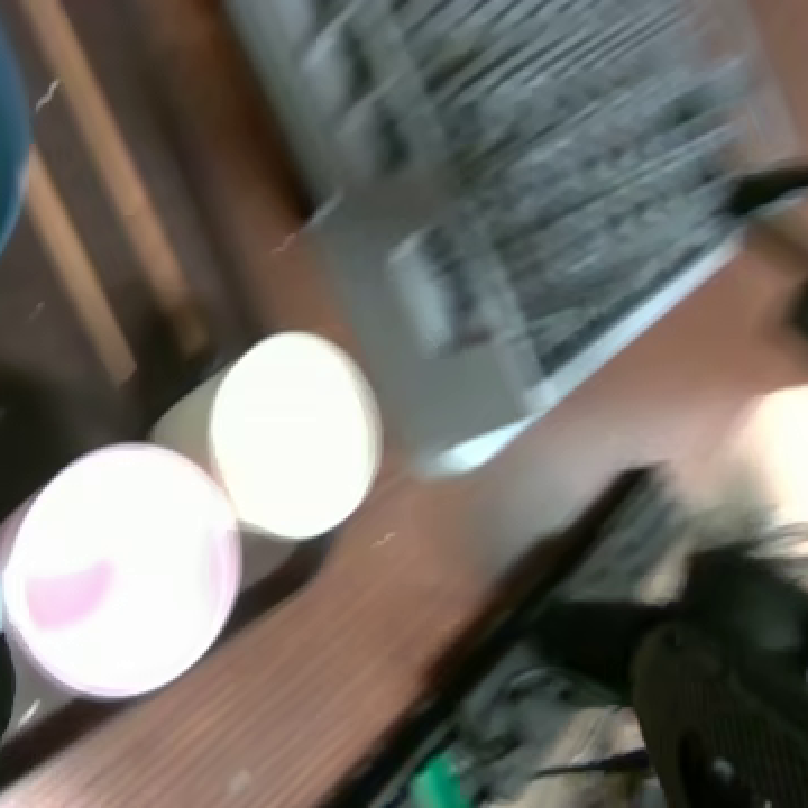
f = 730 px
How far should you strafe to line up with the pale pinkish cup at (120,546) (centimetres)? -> left: 7 centimetres
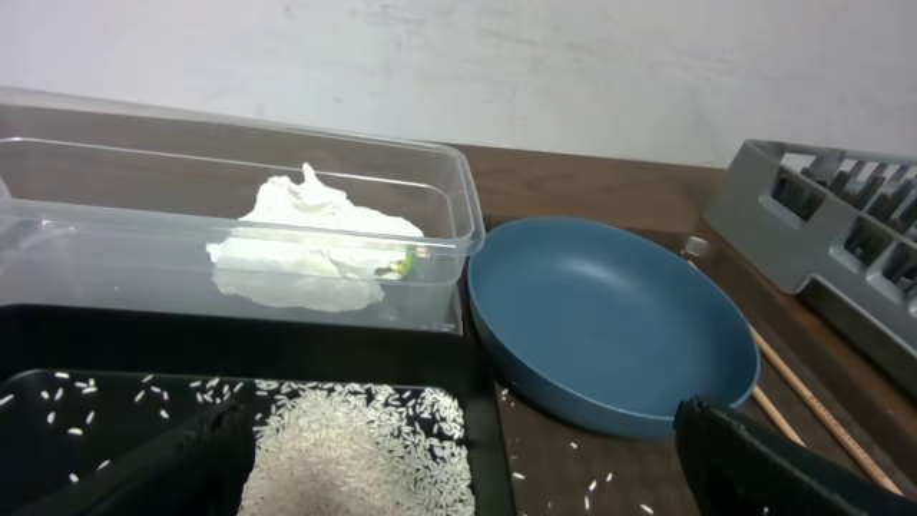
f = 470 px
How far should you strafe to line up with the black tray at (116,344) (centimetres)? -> left: 19 centimetres
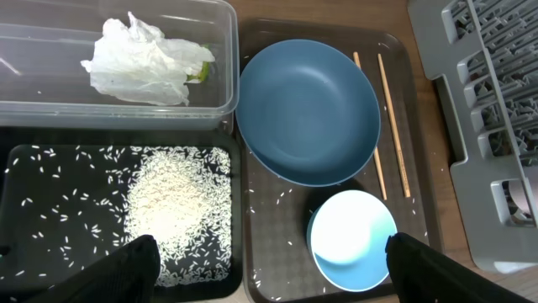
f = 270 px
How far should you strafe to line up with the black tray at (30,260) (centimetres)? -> left: 25 centimetres
